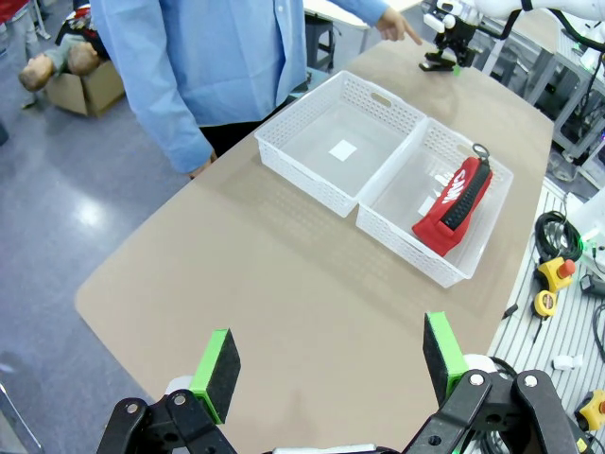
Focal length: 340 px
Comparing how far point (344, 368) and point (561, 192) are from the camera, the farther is point (561, 192).
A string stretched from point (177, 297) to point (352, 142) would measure 45.2 centimetres.
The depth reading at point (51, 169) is 168.4 centimetres.
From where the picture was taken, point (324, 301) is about 52.0 centimetres away.
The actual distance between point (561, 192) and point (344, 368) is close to 93.9 centimetres.
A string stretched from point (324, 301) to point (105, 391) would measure 119.8 centimetres.
